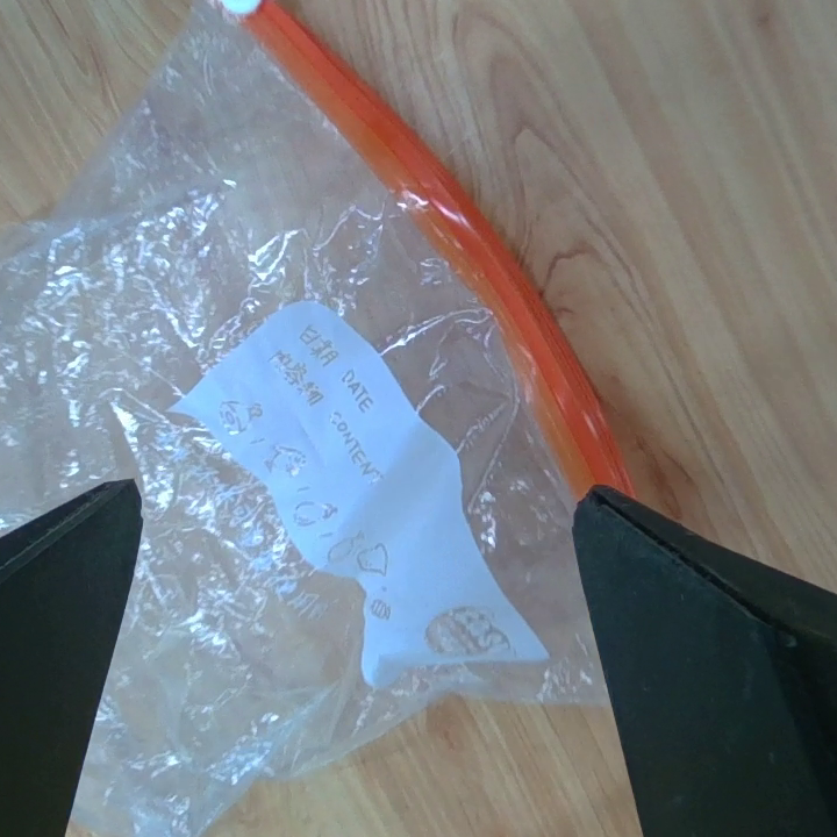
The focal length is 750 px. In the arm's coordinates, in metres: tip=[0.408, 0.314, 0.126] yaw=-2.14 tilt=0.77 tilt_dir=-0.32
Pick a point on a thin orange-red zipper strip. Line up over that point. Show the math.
Thin orange-red zipper strip: pixel (392, 149)
Going straight down, the gripper lands at: (397, 454)
Gap right in the picture ≈ -0.008 m
Gap up in the picture ≈ 0.085 m
Picture right, in the arm's axes = (cos(yaw), sin(yaw)) = (cos(-2.14), sin(-2.14)) = (-0.539, -0.842)
Picture up, in the arm's axes = (-sin(yaw), cos(yaw)) = (0.842, -0.539)
Move = gap right · picture right + gap up · picture up = -0.008 · (-0.539, -0.842) + 0.085 · (0.842, -0.539) = (0.076, -0.039) m
Target = tip + move = (0.408, 0.314) + (0.076, -0.039) = (0.484, 0.275) m
Length of the move = √(0.076² + (-0.039)²) = 0.085 m
Lined up to begin with (within 0.02 m)? 0.085 ≥ 0.02, so no
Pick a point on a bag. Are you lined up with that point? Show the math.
Bag: pixel (257, 335)
Going straight down, the gripper lands at: (397, 454)
Gap right in the picture ≈ -0.039 m
Gap up in the picture ≈ 0.031 m
Picture right, in the arm's axes = (cos(yaw), sin(yaw)) = (cos(-2.14), sin(-2.14)) = (-0.539, -0.842)
Picture up, in the arm's axes = (-sin(yaw), cos(yaw)) = (0.842, -0.539)
Move = gap right · picture right + gap up · picture up = -0.039 · (-0.539, -0.842) + 0.031 · (0.842, -0.539) = (0.047, 0.016) m
Target = tip + move = (0.408, 0.314) + (0.047, 0.016) = (0.455, 0.330) m
Length of the move = √(0.047² + 0.016²) = 0.050 m
Lined up (within 0.02 m)? 0.050 ≥ 0.02, so no
